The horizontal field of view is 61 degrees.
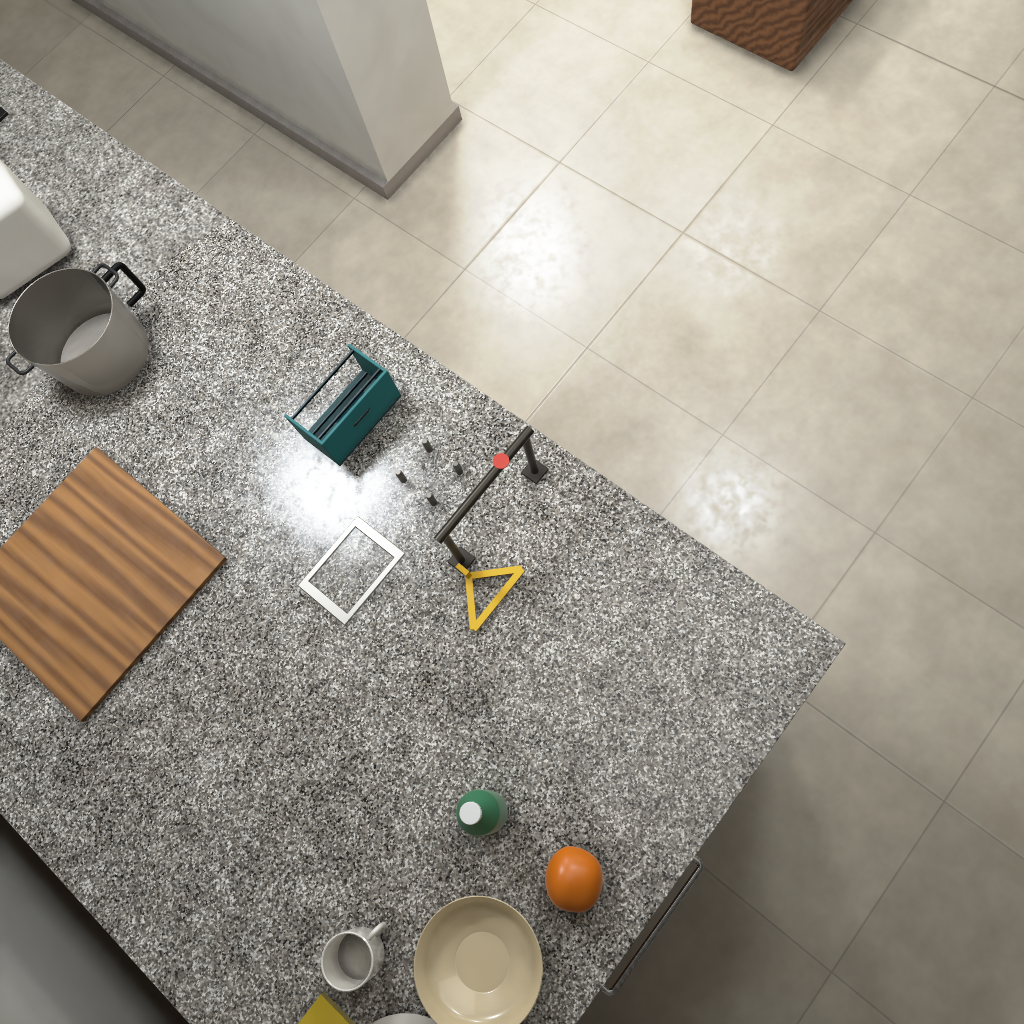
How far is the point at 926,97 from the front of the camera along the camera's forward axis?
133.52 inches

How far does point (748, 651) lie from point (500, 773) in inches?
23.90

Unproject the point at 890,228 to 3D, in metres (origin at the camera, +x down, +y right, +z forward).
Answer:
(-1.051, 1.403, 3.233)

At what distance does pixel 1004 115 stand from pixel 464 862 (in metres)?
3.338

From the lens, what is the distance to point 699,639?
1.944m

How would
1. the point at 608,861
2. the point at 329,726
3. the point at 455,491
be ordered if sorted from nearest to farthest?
the point at 608,861, the point at 329,726, the point at 455,491

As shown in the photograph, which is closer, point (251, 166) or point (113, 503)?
point (113, 503)

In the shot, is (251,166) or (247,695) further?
(251,166)

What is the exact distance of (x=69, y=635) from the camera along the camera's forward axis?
2121 millimetres

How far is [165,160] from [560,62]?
174.9 cm

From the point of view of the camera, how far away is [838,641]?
1.905 metres

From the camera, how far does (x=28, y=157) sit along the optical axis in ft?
8.696

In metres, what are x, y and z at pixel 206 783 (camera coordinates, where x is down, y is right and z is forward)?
(0.617, -0.694, 1.983)

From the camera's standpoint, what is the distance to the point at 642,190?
11.230 ft

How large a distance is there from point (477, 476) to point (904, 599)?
1551mm

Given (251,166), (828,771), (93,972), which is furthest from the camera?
(251,166)

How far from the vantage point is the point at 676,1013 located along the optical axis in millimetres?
2525

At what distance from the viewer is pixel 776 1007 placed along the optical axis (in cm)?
249.9

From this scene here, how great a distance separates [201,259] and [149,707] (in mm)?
1233

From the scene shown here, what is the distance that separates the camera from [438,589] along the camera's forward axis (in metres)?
2.057

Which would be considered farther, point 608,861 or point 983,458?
point 983,458

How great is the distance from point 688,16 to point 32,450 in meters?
3.091

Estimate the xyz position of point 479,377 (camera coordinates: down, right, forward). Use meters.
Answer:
(-0.502, -0.121, 3.256)
